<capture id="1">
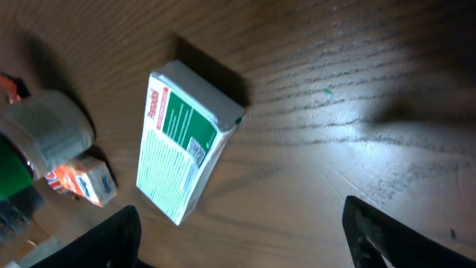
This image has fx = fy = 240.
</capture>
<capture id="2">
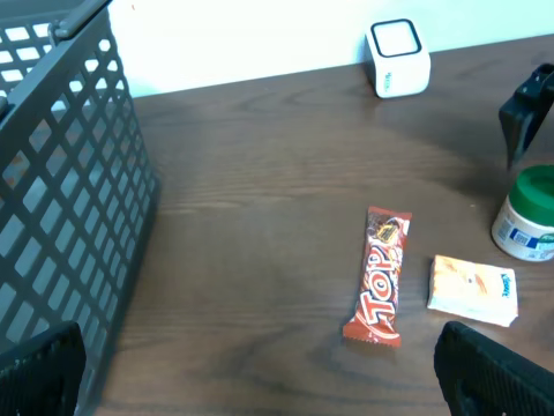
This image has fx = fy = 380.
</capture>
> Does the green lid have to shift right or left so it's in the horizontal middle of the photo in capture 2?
Left.
